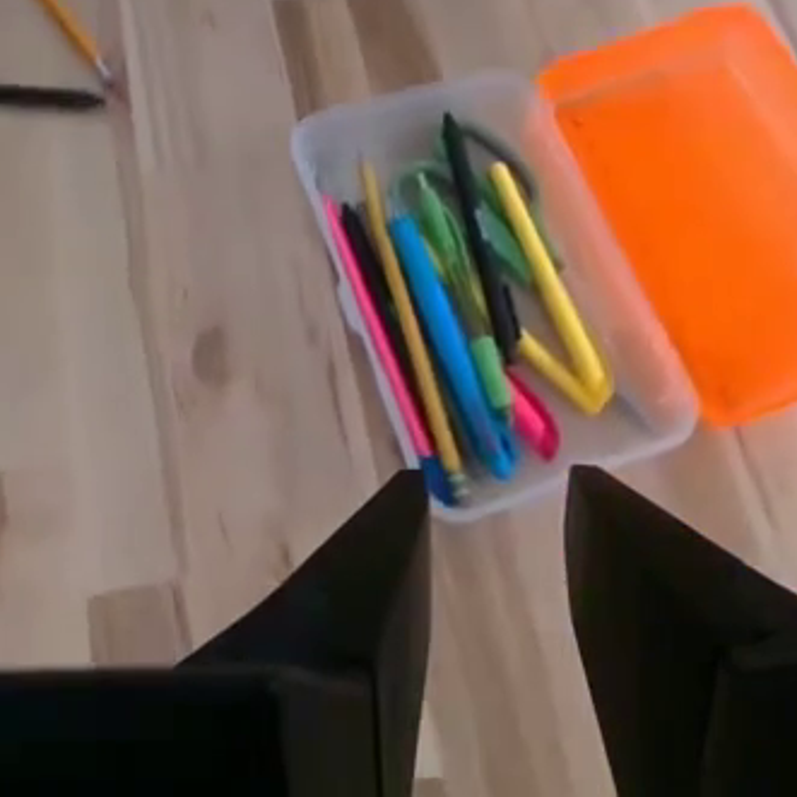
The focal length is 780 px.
Does the end effector need a leftward or rightward shift to align with the black pen @ (497, 294)? Answer: right
Would a 17 inches advance of the TCP along its approach vector fall short of the orange lid @ (793, 287)? Answer: Nope.
How far sideways must you move the gripper to be aligned with the orange lid @ (793, 287), in inches? Count right as positive. Answer: 7.1
Please estimate how far the black pen @ (497, 294) lies ahead of the gripper tips along its pointing axis. Give it in inches. Answer: 10.6
